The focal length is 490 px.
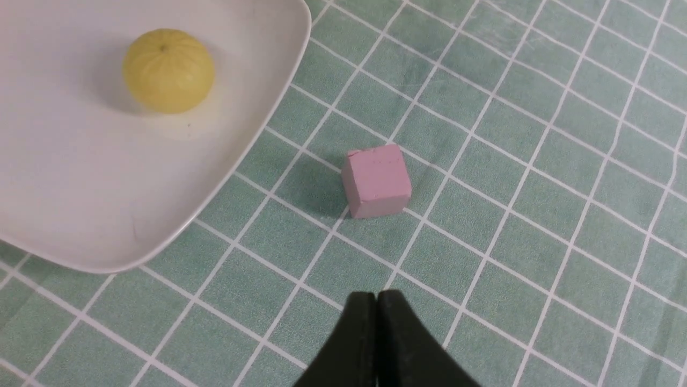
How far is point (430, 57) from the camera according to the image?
39.0cm

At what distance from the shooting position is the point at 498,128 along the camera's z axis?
0.374 metres

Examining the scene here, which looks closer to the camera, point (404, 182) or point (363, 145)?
point (404, 182)

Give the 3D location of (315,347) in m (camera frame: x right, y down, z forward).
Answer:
(-0.023, 0.088, 0.296)

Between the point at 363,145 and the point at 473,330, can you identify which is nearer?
the point at 473,330

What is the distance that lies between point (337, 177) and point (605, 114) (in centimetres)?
22.5

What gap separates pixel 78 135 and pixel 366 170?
189 mm

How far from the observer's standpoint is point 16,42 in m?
0.337

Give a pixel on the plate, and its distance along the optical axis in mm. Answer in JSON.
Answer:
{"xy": [65, 178], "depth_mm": 306}

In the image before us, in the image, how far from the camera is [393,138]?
0.359 meters

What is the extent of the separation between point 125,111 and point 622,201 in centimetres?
36.0

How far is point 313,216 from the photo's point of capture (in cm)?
32.8

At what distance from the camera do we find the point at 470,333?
31.3 centimetres

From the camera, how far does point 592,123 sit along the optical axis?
0.387 m

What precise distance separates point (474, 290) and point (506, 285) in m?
0.023

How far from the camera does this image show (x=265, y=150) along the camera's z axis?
1.122 feet

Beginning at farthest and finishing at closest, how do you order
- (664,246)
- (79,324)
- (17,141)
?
(664,246)
(17,141)
(79,324)

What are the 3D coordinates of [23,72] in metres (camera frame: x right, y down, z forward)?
(-0.223, -0.088, 0.330)
